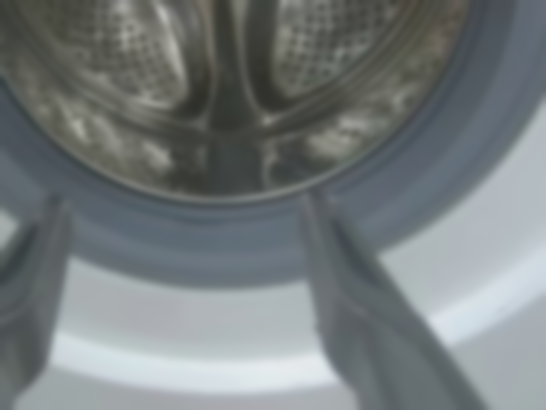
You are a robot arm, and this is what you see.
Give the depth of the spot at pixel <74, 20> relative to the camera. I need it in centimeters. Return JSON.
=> {"value_cm": 65.0}
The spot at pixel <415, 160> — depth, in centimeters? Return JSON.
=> {"value_cm": 36.2}
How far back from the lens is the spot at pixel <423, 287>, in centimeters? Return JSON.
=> {"value_cm": 39.2}
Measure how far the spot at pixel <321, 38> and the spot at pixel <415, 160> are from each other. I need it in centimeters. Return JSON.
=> {"value_cm": 37.7}
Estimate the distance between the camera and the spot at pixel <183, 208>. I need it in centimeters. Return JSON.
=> {"value_cm": 42.5}
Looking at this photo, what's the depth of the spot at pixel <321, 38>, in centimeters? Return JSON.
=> {"value_cm": 69.6}
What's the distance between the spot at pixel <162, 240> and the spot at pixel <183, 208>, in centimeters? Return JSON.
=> {"value_cm": 5.6}
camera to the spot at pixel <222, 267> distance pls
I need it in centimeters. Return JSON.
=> {"value_cm": 37.3}
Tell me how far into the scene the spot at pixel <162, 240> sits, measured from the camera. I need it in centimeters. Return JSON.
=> {"value_cm": 37.3}
